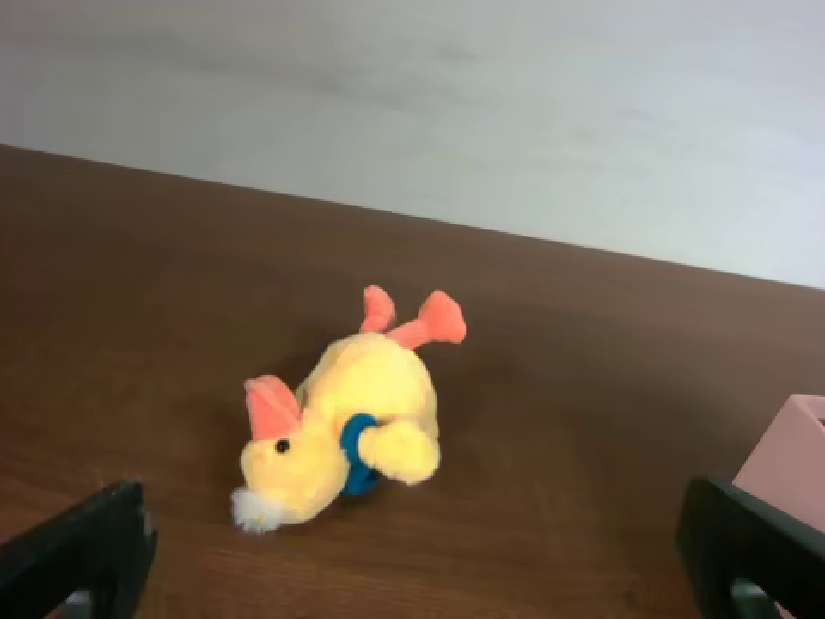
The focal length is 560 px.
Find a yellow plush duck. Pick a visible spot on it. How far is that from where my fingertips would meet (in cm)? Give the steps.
Where the fingertips would meet: pixel (416, 508), depth ≈ 9.5 cm
Yellow plush duck: pixel (344, 432), depth ≈ 26.8 cm
Forward = object depth - fingertip depth = 26.8 - 9.5 = 17.3 cm
Right of the fingertips ≈ -3.6 cm
Down from the fingertips ≈ 2.5 cm
Straight-line distance = √(forward² + right² + down²) = √(17.3² + (-3.6)² + 2.5²) = 17.8 cm
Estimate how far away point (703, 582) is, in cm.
8.9
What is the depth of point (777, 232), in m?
0.592
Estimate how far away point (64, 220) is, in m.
0.498
